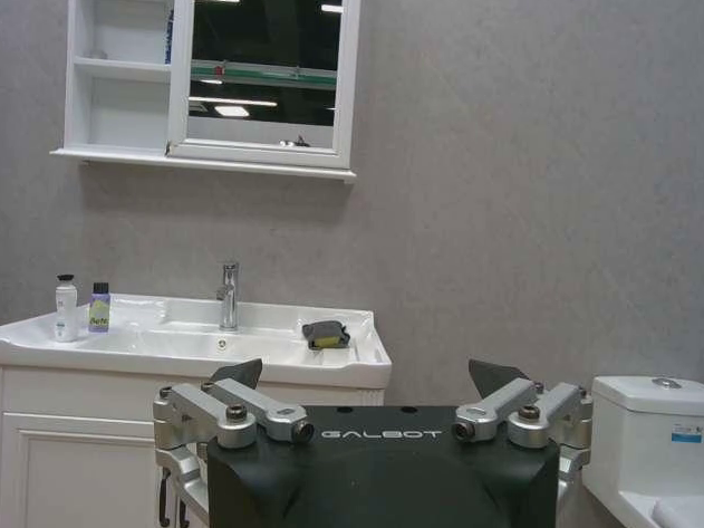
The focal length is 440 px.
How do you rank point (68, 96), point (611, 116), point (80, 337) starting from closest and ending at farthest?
point (80, 337)
point (68, 96)
point (611, 116)

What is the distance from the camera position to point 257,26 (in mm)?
1133

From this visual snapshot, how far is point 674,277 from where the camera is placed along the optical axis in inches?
52.09

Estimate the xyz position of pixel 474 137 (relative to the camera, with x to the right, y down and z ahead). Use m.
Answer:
(0.354, -0.364, 1.270)

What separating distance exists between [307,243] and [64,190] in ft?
2.322

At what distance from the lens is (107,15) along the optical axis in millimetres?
1189

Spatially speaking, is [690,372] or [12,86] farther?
[690,372]

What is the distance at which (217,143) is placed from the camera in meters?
1.128

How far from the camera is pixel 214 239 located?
124.8 centimetres

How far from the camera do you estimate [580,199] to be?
129.8 cm

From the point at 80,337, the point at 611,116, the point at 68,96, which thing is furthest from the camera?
the point at 611,116

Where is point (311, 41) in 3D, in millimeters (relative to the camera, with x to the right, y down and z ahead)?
(-106, -582, 1143)

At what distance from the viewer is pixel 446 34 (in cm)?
124.7

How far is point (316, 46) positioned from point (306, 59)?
0.043 metres

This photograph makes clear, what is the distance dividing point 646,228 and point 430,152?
0.693 m

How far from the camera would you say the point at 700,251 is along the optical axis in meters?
1.324

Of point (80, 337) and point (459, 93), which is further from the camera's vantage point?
point (459, 93)

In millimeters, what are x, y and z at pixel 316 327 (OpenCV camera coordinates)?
(-94, 168, 1144)

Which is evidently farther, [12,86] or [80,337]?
[12,86]

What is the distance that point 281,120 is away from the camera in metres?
1.167

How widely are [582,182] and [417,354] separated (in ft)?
2.315

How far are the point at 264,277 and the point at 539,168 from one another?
0.863 meters

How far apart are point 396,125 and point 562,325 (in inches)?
30.43
